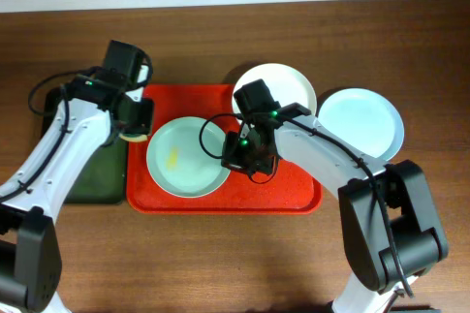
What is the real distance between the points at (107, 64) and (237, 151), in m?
0.307
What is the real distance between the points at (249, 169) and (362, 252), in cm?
35.6
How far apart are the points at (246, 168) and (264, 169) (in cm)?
3.6
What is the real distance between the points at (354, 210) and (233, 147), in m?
0.378
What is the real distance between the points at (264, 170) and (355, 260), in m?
0.337
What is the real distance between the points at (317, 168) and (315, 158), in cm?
1.4
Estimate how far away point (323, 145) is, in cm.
56.9
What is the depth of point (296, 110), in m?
0.669
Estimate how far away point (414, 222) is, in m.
0.493
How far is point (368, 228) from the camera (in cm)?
46.9
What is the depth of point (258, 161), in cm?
79.2
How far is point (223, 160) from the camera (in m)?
0.822
